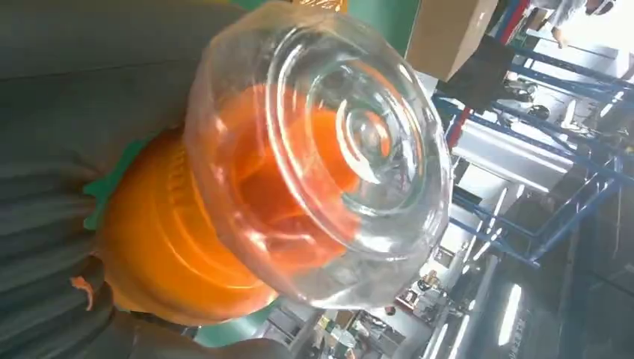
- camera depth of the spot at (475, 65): 5 feet.
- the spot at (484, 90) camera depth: 5 feet.
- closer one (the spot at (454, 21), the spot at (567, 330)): The spot at (454, 21).
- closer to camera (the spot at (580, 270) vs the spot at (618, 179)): The spot at (618, 179).
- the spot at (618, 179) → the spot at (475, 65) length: 4 feet.
